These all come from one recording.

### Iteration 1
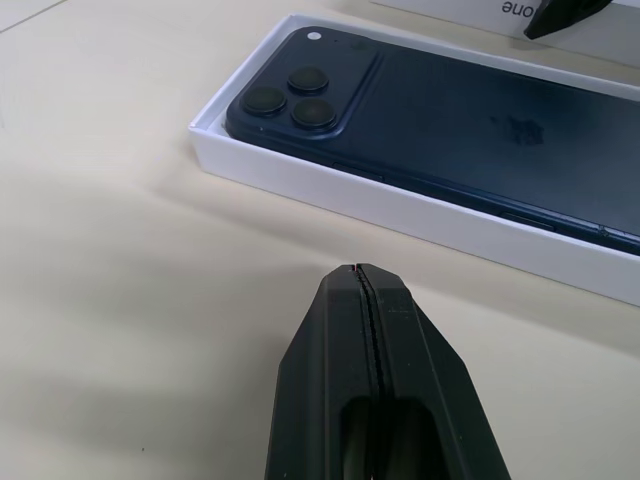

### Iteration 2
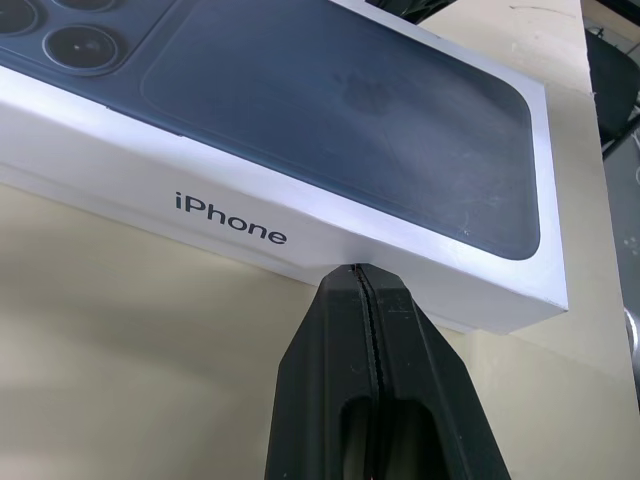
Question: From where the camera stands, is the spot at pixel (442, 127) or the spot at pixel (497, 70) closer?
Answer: The spot at pixel (442, 127).

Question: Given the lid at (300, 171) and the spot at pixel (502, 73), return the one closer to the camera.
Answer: The lid at (300, 171).

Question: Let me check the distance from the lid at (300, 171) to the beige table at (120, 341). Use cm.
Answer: 6.6cm.

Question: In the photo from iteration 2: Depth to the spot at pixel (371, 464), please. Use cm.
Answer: 6.1cm.

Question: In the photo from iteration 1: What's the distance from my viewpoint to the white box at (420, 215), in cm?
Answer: 11.4cm.

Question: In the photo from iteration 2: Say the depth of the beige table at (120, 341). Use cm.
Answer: 10.4cm.

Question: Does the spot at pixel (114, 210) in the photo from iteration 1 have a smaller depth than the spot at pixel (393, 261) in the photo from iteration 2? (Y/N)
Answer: N.

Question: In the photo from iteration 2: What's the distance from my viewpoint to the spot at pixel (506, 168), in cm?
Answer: 11.2cm.

